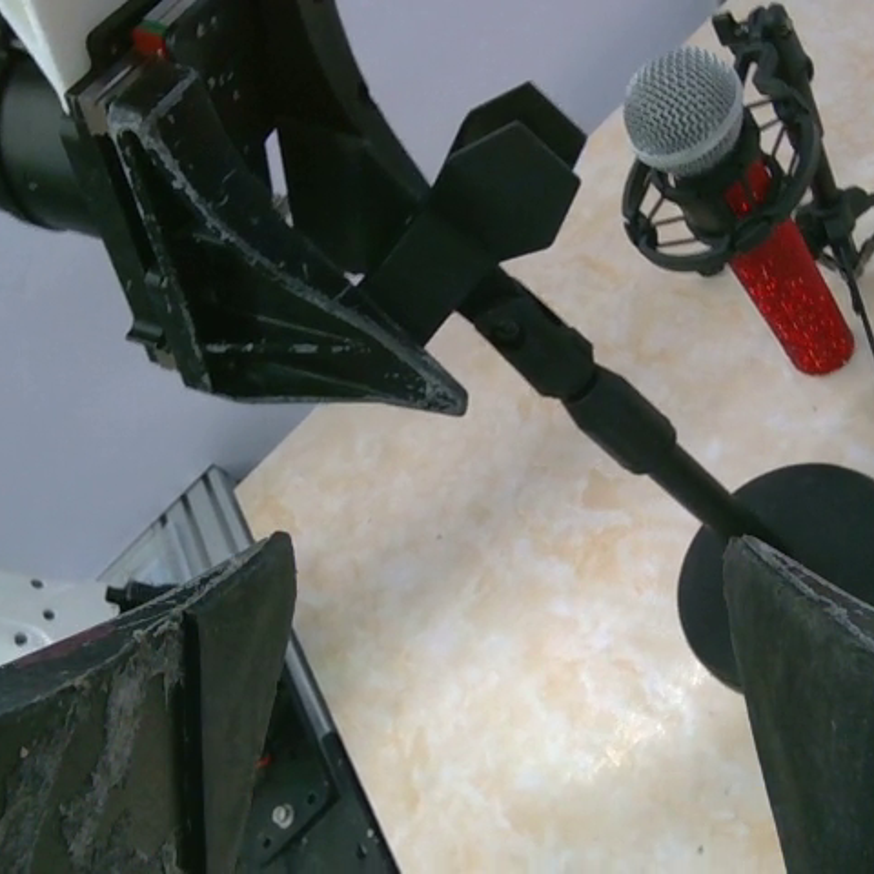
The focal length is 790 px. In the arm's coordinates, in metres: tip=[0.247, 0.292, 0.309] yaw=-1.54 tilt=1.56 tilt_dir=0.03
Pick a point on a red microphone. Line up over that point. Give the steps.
Red microphone: pixel (681, 113)
Where the gripper would land: (839, 855)
Offset right in the image ≈ 0.042 m, after correcting for the viewing angle (in raw pixels, the point is left of the landing spot)
Offset up in the image ≈ 0.234 m
Image right, in the arm's axes = (cos(yaw), sin(yaw)) = (cos(-1.54), sin(-1.54)) = (0.031, -1.000)
Image up, in the arm's axes = (-sin(yaw), cos(yaw)) = (1.000, 0.031)
Move = offset right * image right + offset up * image up = 0.042 * (0.031, -1.000) + 0.234 * (1.000, 0.031) = (0.235, -0.035) m
Goal = tip + move = (0.247, 0.292) + (0.235, -0.035) = (0.482, 0.257) m
Distance to move = sqrt(0.235^2 + (-0.035)^2) = 0.238 m
Lined up before moving (within 0.02 m)? 0.238 >= 0.02, so no
